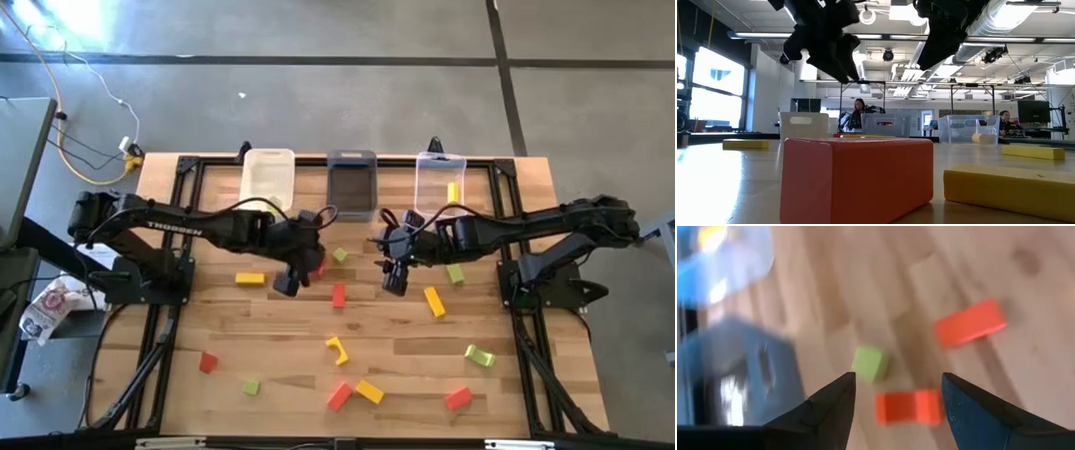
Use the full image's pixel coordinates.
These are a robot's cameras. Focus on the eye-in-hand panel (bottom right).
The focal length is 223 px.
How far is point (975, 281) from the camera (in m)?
0.230
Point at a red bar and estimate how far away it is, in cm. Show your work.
Location: (968, 323)
Edge pixels: (937, 338), (1003, 310)
Span in pixels = √((1003 - 937)² + (338 - 310)²) = 72 px
Physical span ≈ 6.4 cm
Distance = focal length · physical span / span in pixels = 223 · 6.4 / 72 = 19.8 cm
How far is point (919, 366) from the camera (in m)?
0.236
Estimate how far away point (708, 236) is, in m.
0.369
